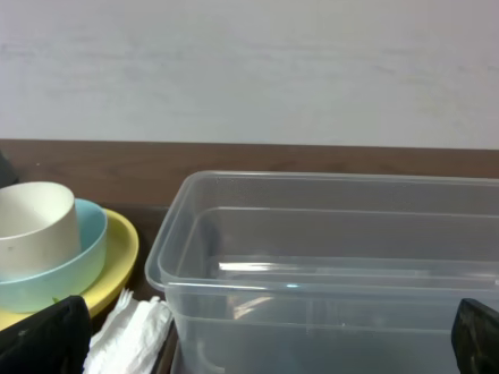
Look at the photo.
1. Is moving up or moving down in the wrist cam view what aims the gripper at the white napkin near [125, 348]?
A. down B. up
A
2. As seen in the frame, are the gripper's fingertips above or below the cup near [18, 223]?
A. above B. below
B
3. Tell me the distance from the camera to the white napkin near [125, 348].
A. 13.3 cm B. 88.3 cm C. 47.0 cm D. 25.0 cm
D
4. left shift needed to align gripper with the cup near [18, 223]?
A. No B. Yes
B
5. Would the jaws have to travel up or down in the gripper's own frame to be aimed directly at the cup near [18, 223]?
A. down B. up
A
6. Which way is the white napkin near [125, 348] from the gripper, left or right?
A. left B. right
A
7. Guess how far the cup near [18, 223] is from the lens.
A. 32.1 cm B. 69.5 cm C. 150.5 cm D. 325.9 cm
A
